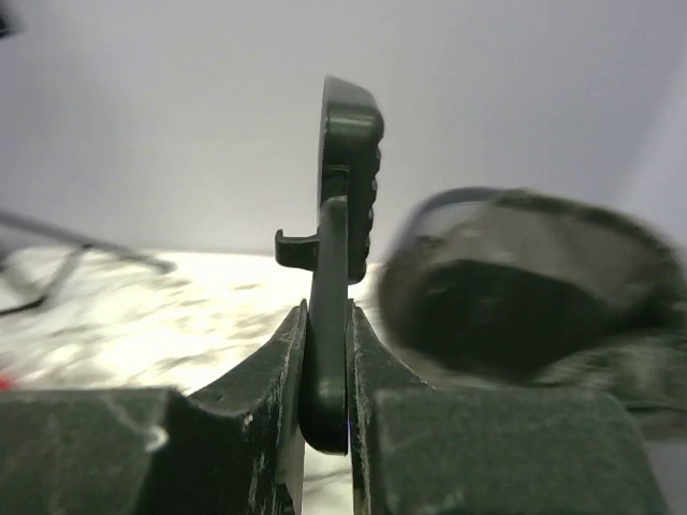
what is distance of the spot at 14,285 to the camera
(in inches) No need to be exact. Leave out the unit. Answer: 31
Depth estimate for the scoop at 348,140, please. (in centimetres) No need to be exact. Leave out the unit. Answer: 18
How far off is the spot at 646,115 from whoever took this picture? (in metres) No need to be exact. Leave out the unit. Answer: 0.55
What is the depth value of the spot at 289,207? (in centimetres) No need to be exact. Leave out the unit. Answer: 77
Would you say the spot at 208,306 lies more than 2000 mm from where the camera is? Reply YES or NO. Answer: NO.
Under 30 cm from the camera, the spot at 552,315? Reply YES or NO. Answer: NO.
